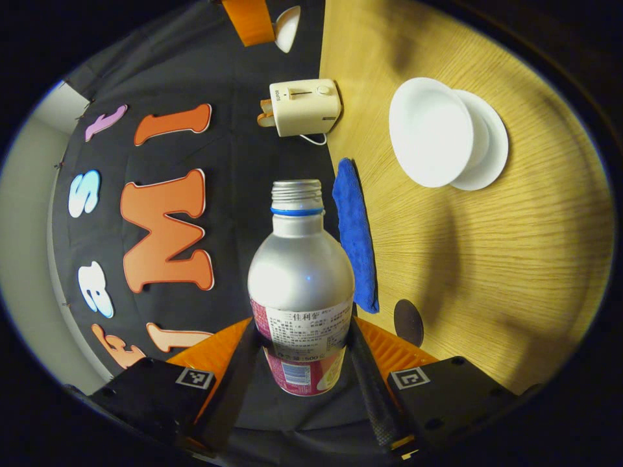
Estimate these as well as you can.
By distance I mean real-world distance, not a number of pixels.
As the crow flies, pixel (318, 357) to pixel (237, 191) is 48.4 cm.
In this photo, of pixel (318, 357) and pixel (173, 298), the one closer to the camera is pixel (318, 357).
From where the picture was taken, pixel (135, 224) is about 43.0 cm away.
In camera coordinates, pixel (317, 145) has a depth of 52.8 cm.
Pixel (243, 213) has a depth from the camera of 48.9 cm.
